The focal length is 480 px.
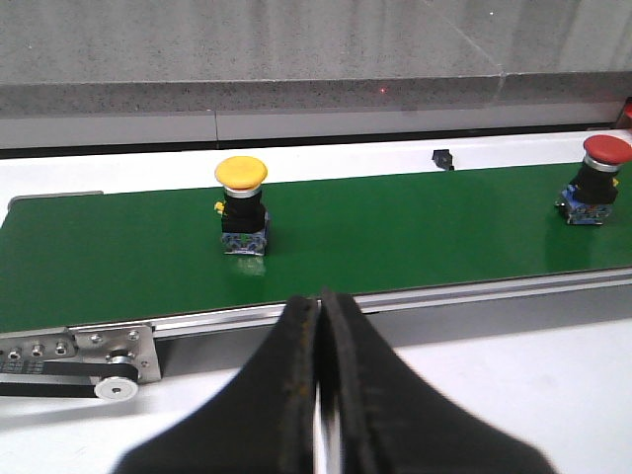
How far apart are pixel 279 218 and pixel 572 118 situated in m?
0.51

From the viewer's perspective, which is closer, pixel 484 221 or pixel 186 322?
pixel 186 322

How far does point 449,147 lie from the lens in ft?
2.20

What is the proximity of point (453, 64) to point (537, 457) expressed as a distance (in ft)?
2.15

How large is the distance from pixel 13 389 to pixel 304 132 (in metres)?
0.44

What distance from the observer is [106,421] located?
13.78 inches

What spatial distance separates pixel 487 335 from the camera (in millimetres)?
426

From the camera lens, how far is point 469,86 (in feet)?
2.08

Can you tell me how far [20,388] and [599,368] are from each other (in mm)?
436

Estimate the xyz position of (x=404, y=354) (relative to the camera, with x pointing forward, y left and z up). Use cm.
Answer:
(40.9, -7.4, -11.7)

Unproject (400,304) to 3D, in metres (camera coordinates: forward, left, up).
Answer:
(0.375, -0.065, -0.069)

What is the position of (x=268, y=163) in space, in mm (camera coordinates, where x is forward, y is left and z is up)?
(620, 62, 66)

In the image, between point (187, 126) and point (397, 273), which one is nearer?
point (397, 273)

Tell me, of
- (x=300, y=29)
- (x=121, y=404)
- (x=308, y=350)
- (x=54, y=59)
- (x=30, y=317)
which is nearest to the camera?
(x=308, y=350)

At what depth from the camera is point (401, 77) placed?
2.012ft

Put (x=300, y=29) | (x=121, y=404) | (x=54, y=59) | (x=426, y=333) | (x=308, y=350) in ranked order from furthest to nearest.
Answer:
(x=300, y=29) → (x=54, y=59) → (x=426, y=333) → (x=121, y=404) → (x=308, y=350)

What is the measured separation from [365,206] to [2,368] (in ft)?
0.98

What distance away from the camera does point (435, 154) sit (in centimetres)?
64.9

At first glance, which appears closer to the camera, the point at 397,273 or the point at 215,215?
the point at 397,273

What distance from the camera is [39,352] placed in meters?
0.33

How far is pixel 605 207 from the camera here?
0.42 meters

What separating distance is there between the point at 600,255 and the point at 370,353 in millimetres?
390

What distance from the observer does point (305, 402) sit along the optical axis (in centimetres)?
7.4
